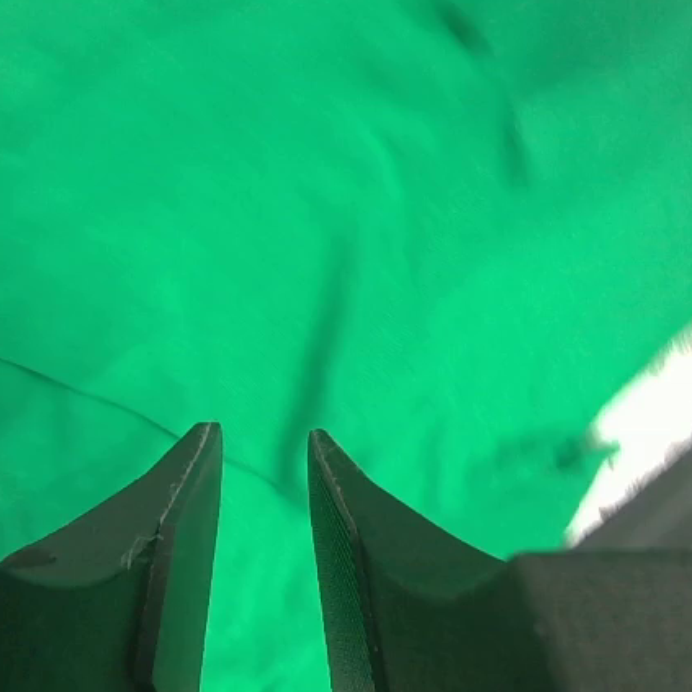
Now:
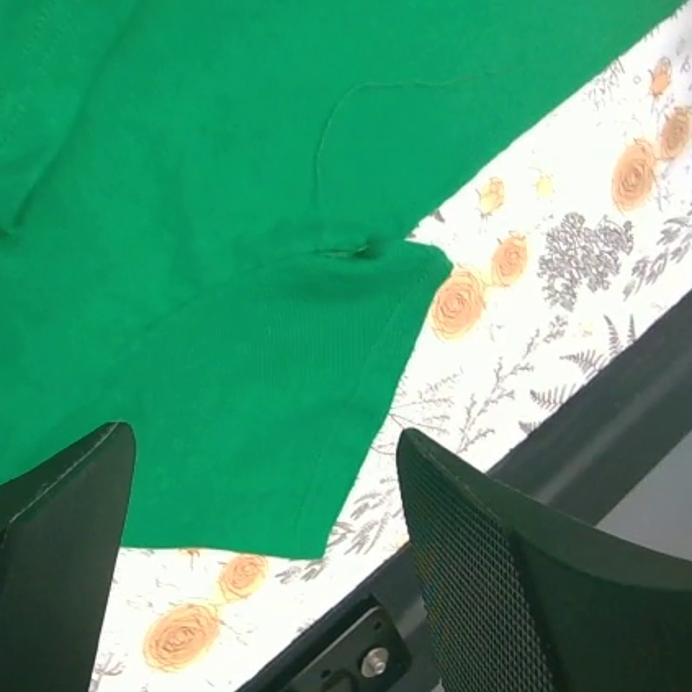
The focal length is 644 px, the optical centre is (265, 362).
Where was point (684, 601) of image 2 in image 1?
on the gripper
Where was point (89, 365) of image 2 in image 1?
hidden
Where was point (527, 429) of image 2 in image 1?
[603, 512]
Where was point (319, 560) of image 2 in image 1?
hidden
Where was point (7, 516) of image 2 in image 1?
on the gripper
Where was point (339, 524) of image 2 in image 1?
hidden
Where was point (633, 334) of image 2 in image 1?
out of view
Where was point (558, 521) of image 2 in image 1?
on the gripper
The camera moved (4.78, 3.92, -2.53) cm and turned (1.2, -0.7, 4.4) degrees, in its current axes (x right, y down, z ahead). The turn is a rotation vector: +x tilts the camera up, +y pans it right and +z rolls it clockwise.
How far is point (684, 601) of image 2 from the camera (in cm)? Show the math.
Same point in image 1: it moves with the camera, so can't triangulate
Estimated depth ≈ 4.6 cm
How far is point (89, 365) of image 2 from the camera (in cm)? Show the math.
Same point in image 1: hidden, so can't triangulate
Estimated depth ≈ 24.4 cm
